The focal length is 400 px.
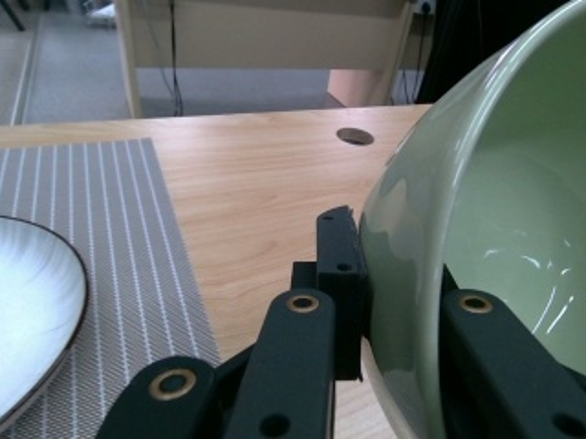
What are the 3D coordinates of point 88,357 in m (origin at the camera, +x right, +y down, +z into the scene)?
(-0.116, 0.079, 0.237)

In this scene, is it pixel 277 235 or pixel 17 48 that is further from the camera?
pixel 17 48

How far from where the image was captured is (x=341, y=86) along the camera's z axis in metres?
2.395

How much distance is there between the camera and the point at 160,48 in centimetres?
148.6

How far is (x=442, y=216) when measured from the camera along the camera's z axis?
6.6 cm

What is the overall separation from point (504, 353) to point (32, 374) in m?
0.235

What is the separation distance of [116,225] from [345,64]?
1707 mm

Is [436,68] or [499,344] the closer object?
[499,344]

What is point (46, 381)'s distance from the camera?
0.193 m

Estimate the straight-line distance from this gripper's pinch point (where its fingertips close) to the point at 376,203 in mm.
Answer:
23

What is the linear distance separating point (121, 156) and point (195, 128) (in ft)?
0.314

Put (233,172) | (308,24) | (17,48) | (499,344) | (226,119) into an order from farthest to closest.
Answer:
(17,48)
(308,24)
(226,119)
(233,172)
(499,344)

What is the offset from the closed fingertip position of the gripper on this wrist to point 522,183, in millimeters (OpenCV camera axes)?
(73, -22, 41)

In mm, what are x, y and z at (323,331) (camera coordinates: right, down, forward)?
(5, 18, 65)

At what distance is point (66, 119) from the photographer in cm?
180.6

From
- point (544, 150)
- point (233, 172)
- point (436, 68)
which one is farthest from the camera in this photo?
point (436, 68)

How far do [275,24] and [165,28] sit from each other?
415 mm

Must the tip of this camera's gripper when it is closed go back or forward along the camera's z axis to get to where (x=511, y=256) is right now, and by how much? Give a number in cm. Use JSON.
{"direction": "forward", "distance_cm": 4.4}

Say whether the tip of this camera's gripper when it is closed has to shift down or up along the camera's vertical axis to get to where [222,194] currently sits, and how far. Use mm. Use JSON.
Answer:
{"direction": "up", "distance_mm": 31}

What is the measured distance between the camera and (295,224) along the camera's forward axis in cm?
35.4

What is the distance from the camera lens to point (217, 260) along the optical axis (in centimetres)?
30.8

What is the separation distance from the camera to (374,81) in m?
2.051

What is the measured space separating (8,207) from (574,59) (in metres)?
0.378

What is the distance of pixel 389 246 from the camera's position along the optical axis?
7.9cm

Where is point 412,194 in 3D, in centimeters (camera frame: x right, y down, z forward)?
(2.3, -0.5, 7.5)

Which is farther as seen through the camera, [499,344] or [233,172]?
[233,172]

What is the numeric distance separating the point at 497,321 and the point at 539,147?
0.113 m
